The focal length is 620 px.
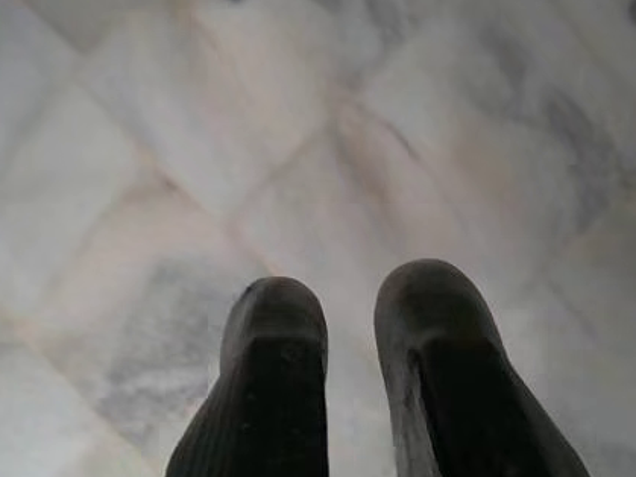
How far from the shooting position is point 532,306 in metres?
0.65

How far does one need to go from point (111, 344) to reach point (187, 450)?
2.244ft

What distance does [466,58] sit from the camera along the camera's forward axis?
711 mm

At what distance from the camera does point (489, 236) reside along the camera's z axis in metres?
0.67

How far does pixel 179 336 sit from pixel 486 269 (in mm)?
343

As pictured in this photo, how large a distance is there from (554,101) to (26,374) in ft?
2.19

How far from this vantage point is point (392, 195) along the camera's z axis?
0.69 m

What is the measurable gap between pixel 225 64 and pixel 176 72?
0.200 ft

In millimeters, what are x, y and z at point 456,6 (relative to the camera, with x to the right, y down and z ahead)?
(154, -259, 724)

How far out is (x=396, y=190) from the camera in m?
0.69

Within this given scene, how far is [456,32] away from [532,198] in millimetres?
205

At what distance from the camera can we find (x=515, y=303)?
657 millimetres

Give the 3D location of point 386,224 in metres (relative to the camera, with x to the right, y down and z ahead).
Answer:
(0.074, -0.014, 0.689)

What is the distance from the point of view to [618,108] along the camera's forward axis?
681 mm

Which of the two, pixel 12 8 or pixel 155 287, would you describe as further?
pixel 12 8

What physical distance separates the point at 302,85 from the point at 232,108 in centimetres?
8.4

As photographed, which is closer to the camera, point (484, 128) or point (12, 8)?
point (484, 128)

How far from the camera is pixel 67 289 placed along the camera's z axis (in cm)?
72.6

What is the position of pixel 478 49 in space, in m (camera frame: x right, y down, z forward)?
(0.177, -0.208, 0.711)

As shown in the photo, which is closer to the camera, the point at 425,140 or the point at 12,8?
the point at 425,140

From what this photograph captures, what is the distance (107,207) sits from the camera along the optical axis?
29.07 inches
